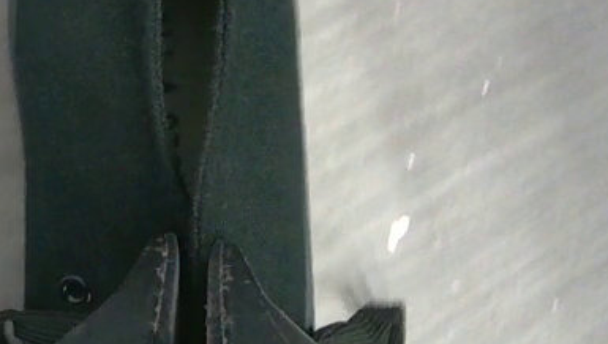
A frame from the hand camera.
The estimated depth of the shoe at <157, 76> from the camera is 128 millimetres.
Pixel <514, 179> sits 292 millimetres from the camera.
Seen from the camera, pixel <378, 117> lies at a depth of 255 millimetres.
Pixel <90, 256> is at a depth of 135 millimetres.
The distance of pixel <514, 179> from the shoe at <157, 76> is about 199 millimetres.
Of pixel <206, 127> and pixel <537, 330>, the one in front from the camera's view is pixel <206, 127>.
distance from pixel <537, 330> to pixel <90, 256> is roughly 228 millimetres
